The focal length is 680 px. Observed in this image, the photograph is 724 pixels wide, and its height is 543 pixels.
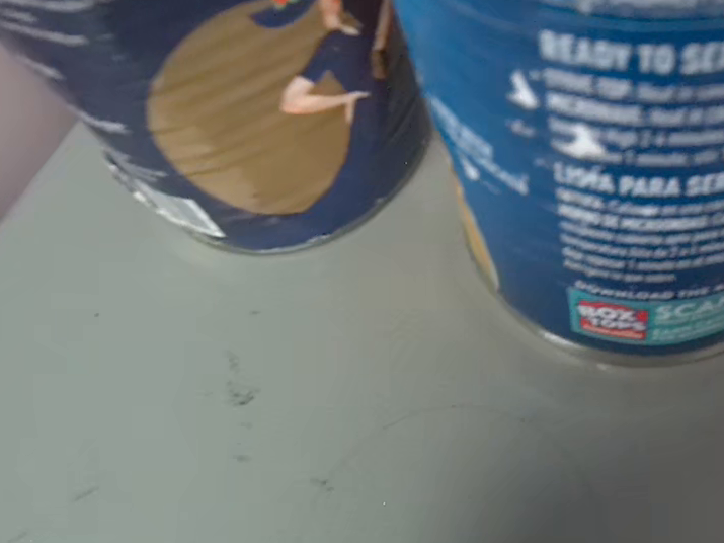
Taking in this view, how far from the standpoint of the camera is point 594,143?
0.266 feet

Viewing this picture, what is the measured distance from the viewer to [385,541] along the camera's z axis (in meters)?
0.132

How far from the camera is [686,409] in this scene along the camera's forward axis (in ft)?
0.406

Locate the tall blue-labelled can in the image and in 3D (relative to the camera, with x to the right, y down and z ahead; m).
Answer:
[664, 73], at (0.032, -0.020, 0.069)

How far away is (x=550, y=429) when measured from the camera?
0.131 metres

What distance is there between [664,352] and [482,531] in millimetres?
48

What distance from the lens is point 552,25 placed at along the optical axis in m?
0.071

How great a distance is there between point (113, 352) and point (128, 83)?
2.54 inches

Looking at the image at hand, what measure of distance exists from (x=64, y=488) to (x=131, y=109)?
74mm

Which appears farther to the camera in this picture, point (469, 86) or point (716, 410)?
point (716, 410)

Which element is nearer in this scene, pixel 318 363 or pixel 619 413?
pixel 619 413

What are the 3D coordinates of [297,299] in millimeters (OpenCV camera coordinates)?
(-13, 6, 166)

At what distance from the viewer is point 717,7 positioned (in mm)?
62

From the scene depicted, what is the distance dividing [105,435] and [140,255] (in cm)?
4.2

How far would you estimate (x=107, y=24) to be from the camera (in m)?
0.122

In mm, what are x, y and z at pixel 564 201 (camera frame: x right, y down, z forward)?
(28, -9, 93)

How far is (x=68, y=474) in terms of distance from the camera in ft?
0.527
